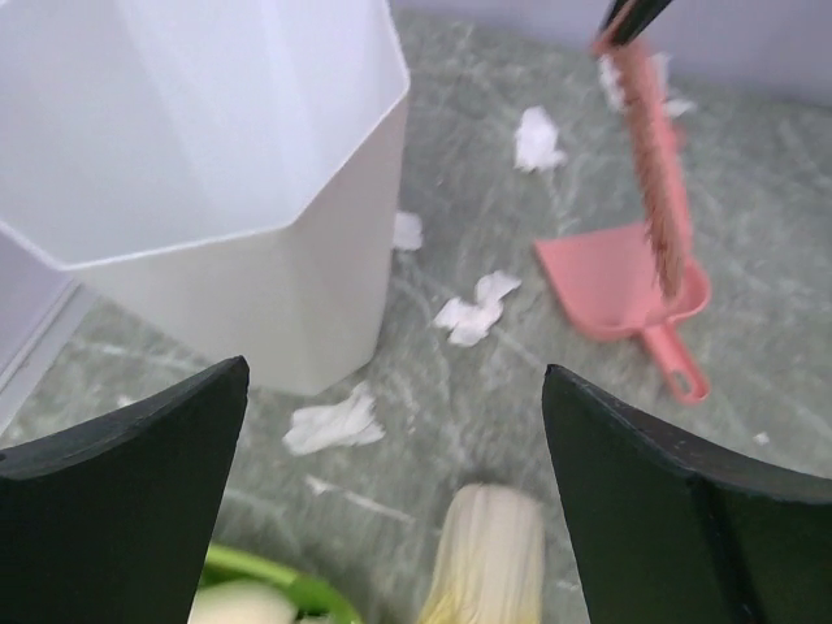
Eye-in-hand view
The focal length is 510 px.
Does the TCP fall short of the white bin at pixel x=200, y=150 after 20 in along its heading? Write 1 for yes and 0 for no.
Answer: 0
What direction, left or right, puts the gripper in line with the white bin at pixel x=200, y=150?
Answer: Confirmed: left.
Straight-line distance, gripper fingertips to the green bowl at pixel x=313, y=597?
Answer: About 246 mm.
